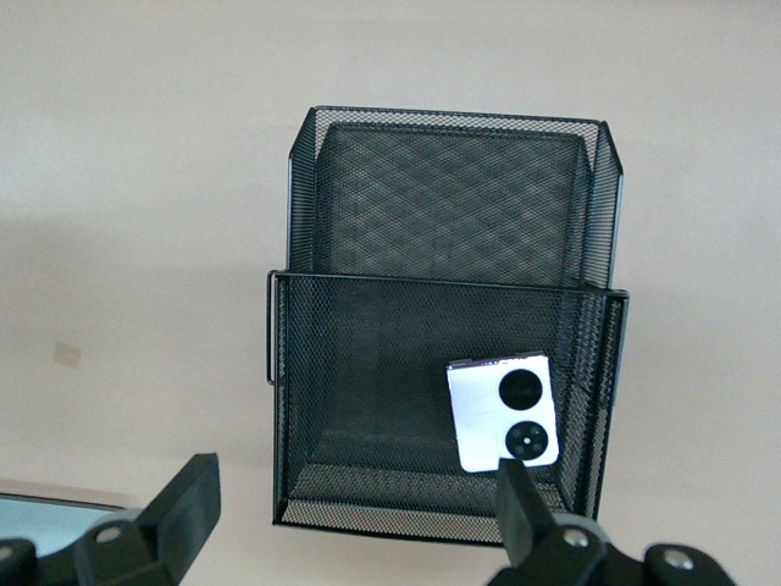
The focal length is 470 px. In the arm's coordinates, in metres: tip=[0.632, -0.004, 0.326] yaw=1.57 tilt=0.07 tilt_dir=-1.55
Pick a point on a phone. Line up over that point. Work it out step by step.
Phone: at (503, 413)
Where the gripper would land: (402, 315)
Gap right in the picture ≈ 0.081 m
Gap up in the picture ≈ -0.052 m
Picture right, in the arm's axes = (cos(yaw), sin(yaw)) = (cos(1.57), sin(1.57)) = (0.001, 1.000)
Picture up, in the arm's axes = (-sin(yaw), cos(yaw)) = (-1.000, 0.001)
Move = gap right · picture right + gap up · picture up = 0.081 · (0.001, 1.000) + (-0.052) · (-1.000, 0.001) = (0.052, 0.081) m
New position = tip + move = (0.632, -0.004) + (0.052, 0.081) = (0.684, 0.077) m
Distance to move = √(0.052² + 0.081²) = 0.096 m
Lined up to begin with (within 0.02 m)? 0.096 ≥ 0.02, so no
